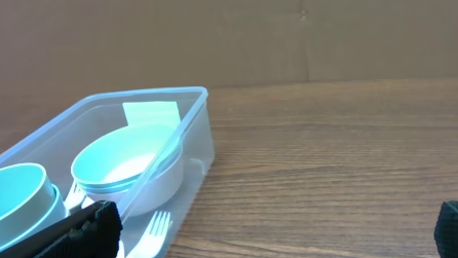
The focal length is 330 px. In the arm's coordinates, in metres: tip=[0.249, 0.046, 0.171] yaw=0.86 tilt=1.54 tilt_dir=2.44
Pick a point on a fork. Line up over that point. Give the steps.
Fork: pixel (145, 252)
Spot straight below the gripper: below the image
Offset right in the image ~ -0.147 m
Offset up in the image ~ 0.144 m
Image right, in the arm's axes = (cos(yaw), sin(yaw)) = (cos(0.86), sin(0.86)) = (0.652, 0.758)
Image up, in the arm's axes = (-sin(yaw), cos(yaw)) = (-0.758, 0.652)
Move = offset right * image right + offset up * image up = -0.147 * (0.652, 0.758) + 0.144 * (-0.758, 0.652) = (-0.205, -0.018) m
Goal = tip + move = (0.249, 0.046) + (-0.205, -0.018) = (0.044, 0.028) m
Distance to move = sqrt((-0.205)**2 + (-0.018)**2) = 0.206 m
Lined up before the move (within 0.02 m)? 0.206 >= 0.02, so no
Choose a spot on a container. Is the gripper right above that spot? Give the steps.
Container: pixel (104, 111)
Spot straight below the gripper: below the image
Offset right in the image ~ -0.254 m
Offset up in the image ~ 0.330 m
Image right, in the arm's axes = (cos(yaw), sin(yaw)) = (cos(0.86), sin(0.86)) = (0.652, 0.758)
Image up, in the arm's axes = (-sin(yaw), cos(yaw)) = (-0.758, 0.652)
Move = offset right * image right + offset up * image up = -0.254 * (0.652, 0.758) + 0.330 * (-0.758, 0.652) = (-0.416, 0.023) m
Goal = tip + move = (0.249, 0.046) + (-0.416, 0.023) = (-0.167, 0.069) m
Distance to move = sqrt((-0.416)**2 + 0.023**2) = 0.417 m
Lined up (within 0.02 m)? 0.417 >= 0.02, so no
